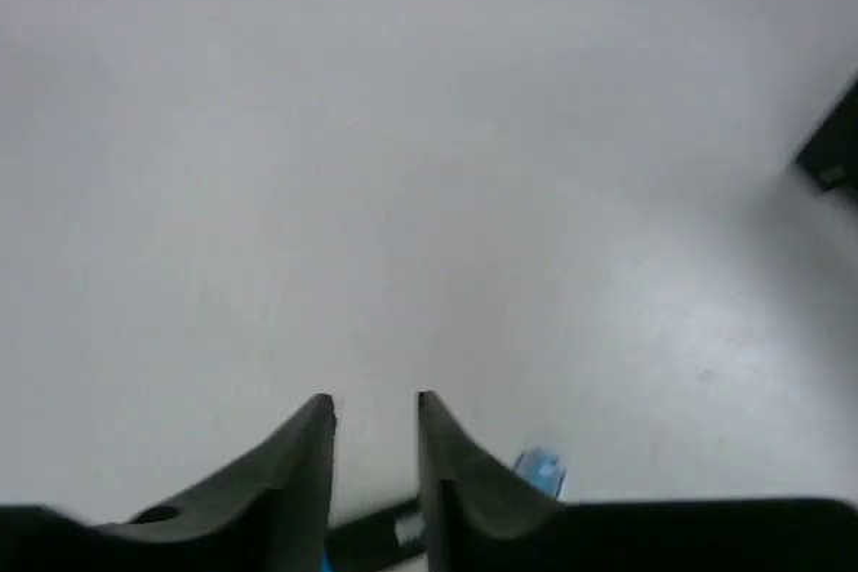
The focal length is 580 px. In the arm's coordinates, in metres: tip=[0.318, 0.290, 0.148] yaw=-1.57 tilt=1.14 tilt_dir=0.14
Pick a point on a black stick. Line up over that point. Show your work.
Black stick: at (376, 537)
Going straight down, the gripper lands at: (466, 435)
Error right in the image ≈ -0.039 m
Error up in the image ≈ -0.044 m
Image right, in the arm's axes = (cos(yaw), sin(yaw)) = (cos(-1.57), sin(-1.57)) = (0.001, -1.000)
Image up, in the arm's axes = (-sin(yaw), cos(yaw)) = (1.000, 0.001)
Move = error right × image right + error up × image up = -0.039 × (0.001, -1.000) + (-0.044) × (1.000, 0.001) = (-0.044, 0.039) m
Goal = tip + move = (0.318, 0.290) + (-0.044, 0.039) = (0.274, 0.329) m
Length of the move = √((-0.044)² + 0.039²) = 0.059 m
Already lined up (within 0.02 m)? 0.059 ≥ 0.02, so no
